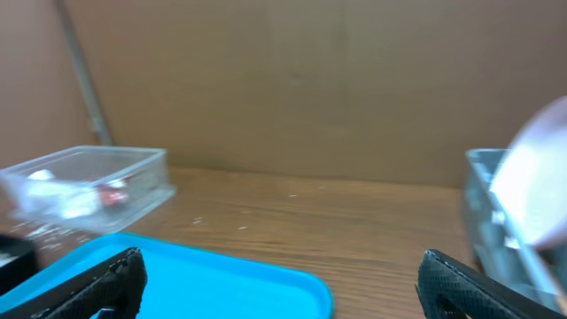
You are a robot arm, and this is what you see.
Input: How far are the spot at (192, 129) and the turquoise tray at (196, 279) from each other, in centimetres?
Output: 49
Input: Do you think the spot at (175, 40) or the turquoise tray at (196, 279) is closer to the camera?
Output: turquoise tray at (196, 279)
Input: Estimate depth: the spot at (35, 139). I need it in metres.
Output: 0.86
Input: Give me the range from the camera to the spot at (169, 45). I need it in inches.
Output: 28
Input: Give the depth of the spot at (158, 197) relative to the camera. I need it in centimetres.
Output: 64
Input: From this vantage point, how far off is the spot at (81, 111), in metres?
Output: 0.96
